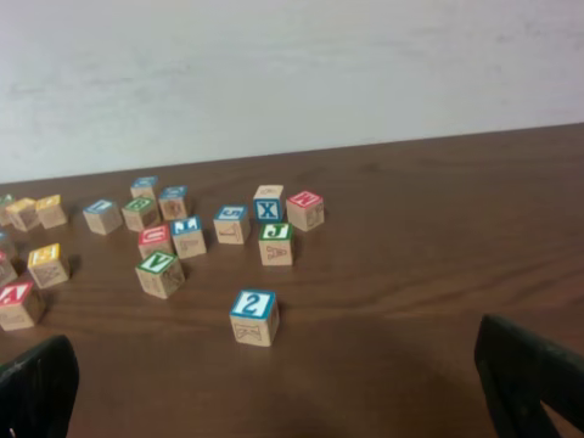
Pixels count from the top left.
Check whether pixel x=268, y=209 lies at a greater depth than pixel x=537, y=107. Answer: no
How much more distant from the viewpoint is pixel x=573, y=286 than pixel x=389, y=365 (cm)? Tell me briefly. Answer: by 4.9 cm
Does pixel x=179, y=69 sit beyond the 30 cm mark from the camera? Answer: yes
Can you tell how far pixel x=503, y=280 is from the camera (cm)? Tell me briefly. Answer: Looks like 34.4 cm.
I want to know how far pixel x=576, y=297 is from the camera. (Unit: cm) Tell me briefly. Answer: About 32.2 cm from the camera.
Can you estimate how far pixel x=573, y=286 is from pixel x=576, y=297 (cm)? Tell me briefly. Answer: Somewhere around 1.3 cm.
